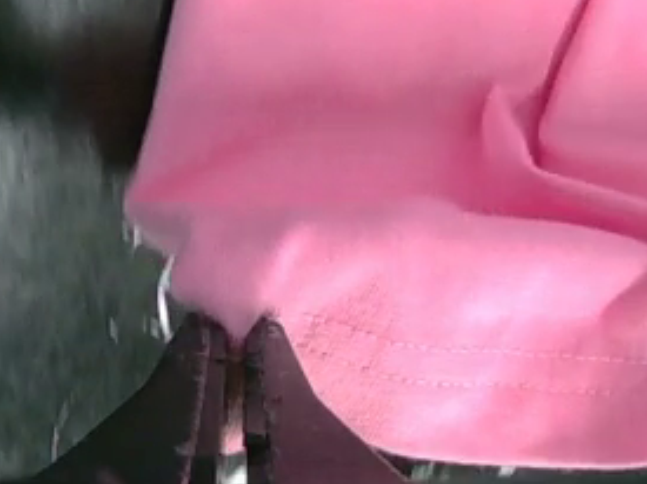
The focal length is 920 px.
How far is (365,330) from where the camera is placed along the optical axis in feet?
0.501

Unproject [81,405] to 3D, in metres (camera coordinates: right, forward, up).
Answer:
(-0.061, 0.226, -0.041)

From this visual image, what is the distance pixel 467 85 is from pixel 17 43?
0.348ft

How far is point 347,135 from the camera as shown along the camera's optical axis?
0.208 metres

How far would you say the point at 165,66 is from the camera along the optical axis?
194 mm

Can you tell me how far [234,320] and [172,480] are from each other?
57 millimetres

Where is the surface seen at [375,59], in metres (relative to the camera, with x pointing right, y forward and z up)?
(0.011, 0.212, 0.042)

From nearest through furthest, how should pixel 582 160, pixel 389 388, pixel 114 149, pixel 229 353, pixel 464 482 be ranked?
pixel 229 353, pixel 389 388, pixel 114 149, pixel 582 160, pixel 464 482

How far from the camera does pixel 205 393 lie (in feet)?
0.357

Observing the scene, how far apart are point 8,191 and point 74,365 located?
4.9cm

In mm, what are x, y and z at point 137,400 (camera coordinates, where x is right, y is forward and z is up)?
(-22, 105, -18)

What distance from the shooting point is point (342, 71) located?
0.209 metres

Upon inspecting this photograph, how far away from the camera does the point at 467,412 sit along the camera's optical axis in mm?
167

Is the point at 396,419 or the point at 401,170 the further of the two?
the point at 401,170

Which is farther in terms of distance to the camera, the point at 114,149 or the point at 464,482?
the point at 464,482

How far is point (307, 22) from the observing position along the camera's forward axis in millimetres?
201

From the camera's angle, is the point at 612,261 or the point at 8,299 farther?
the point at 8,299

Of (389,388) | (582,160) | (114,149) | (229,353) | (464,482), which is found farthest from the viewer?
(464,482)

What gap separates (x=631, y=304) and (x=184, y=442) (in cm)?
11.0

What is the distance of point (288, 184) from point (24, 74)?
0.059 metres

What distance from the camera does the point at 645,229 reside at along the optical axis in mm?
186

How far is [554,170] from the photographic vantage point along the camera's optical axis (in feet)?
0.743
